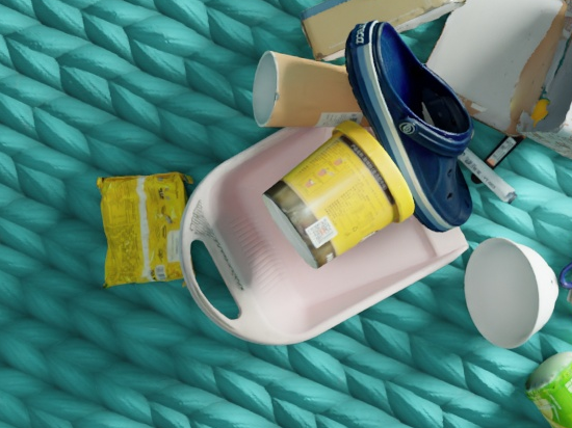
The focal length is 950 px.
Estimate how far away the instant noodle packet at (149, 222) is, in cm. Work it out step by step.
Edges: (143, 175), (143, 283)
Actual size across the view ≈ 11.9 cm
Size in the image = 283 - 175 = 108 px
Depth = focal length × actual size / size in the image = 950 × 11.9 / 108 = 104.7 cm
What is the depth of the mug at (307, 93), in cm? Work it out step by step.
Edges: (252, 105), (359, 105)
Actual size across the view ≈ 11.1 cm
Size in the image = 359 - 252 = 107 px
Depth = focal length × actual size / size in the image = 950 × 11.1 / 107 = 98.6 cm
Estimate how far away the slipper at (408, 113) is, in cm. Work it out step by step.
Edges: (365, 22), (467, 220)
Actual size across the view ≈ 22.8 cm
Size in the image = √((467 - 365)² + (220 - 22)²) = 223 px
Depth = focal length × actual size / size in the image = 950 × 22.8 / 223 = 97.1 cm
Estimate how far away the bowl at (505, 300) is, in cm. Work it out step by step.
Edges: (507, 238), (507, 349)
Actual size across the view ≈ 12.0 cm
Size in the image = 349 - 238 = 111 px
Depth = focal length × actual size / size in the image = 950 × 12.0 / 111 = 102.7 cm
